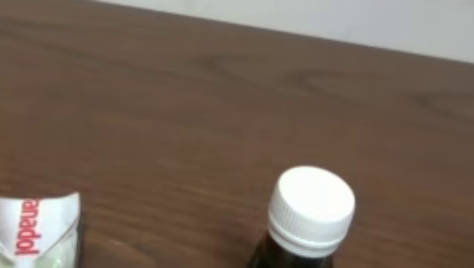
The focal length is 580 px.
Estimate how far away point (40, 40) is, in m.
0.555
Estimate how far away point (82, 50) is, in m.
0.545
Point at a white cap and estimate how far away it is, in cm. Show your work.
Location: (312, 199)
Edge pixels: (296, 255), (324, 170)
Size in pixels = √((324 − 296)² + (255 − 170)²) = 89 px
Physical size ≈ 3.5 cm
Distance from the camera = focal length × physical size ÷ size in pixels = 580 × 3.5 ÷ 89 = 22.8 cm
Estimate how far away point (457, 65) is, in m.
0.605
